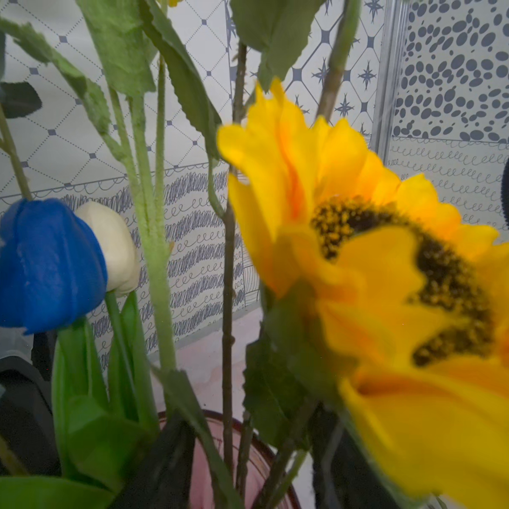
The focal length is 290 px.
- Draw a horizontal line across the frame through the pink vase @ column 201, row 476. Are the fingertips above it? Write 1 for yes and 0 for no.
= 1
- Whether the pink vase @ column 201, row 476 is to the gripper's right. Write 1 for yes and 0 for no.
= 0
